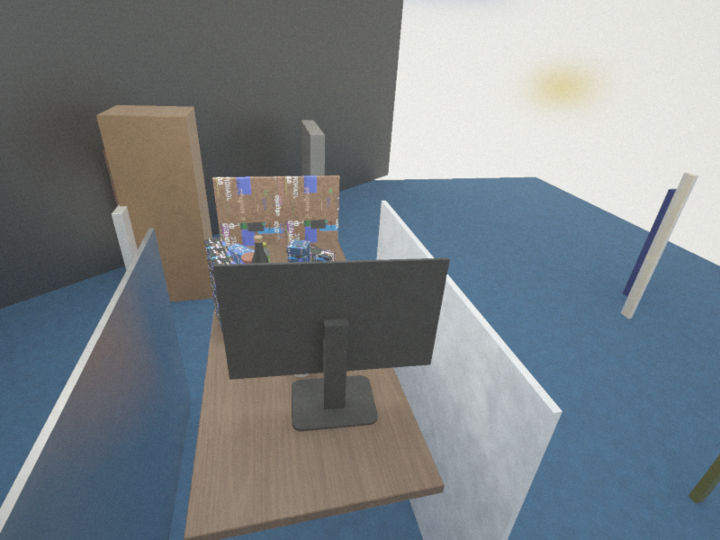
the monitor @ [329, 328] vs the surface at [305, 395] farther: The surface at [305, 395]
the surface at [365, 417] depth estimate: 1029 mm
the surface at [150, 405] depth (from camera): 1514 mm
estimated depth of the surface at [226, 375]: 1143 mm
